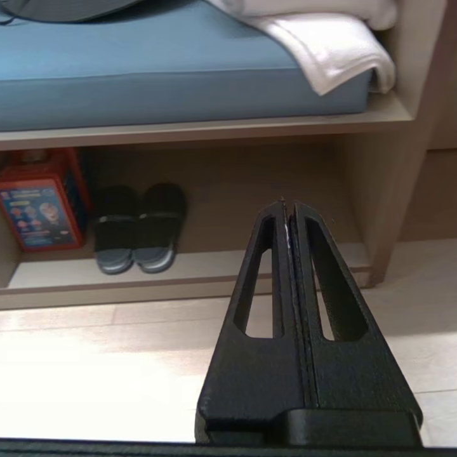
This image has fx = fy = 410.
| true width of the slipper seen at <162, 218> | 10.1 centimetres |
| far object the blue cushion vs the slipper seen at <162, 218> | The slipper |
